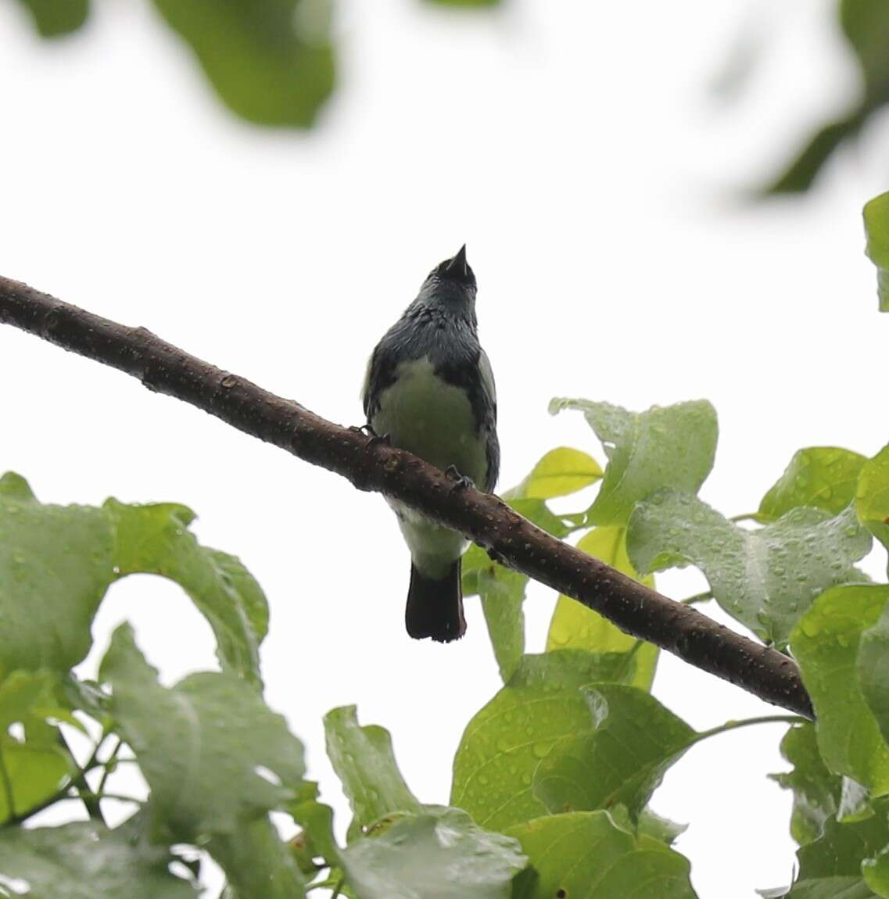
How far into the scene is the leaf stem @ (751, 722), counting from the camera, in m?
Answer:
roughly 0.664 m
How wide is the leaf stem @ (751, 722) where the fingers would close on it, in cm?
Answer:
roughly 0.2 cm
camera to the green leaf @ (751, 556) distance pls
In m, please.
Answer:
roughly 0.654 m
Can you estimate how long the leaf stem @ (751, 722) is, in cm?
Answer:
roughly 3.8 cm
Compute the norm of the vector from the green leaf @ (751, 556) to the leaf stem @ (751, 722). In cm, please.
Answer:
roughly 5.9 cm
